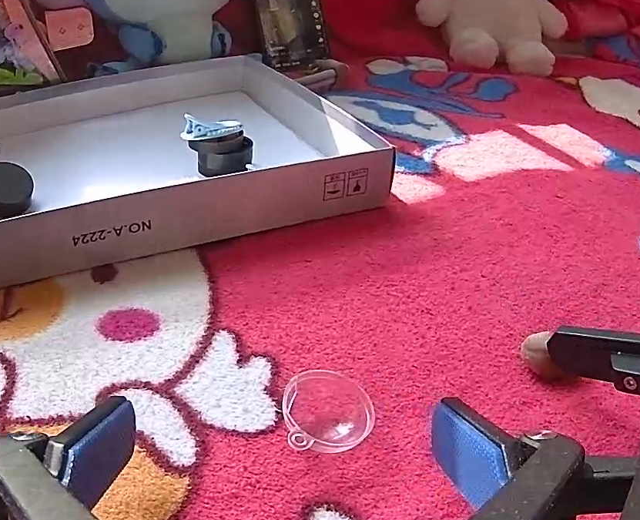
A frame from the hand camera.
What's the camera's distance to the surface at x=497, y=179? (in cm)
about 35.1 cm

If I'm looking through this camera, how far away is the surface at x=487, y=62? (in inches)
about 22.5 in

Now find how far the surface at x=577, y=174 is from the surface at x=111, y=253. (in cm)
about 30.3 cm

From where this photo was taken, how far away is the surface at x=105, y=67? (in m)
about 0.423 m

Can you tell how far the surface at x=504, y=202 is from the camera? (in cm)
about 32.7 cm

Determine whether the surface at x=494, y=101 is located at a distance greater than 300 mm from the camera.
yes

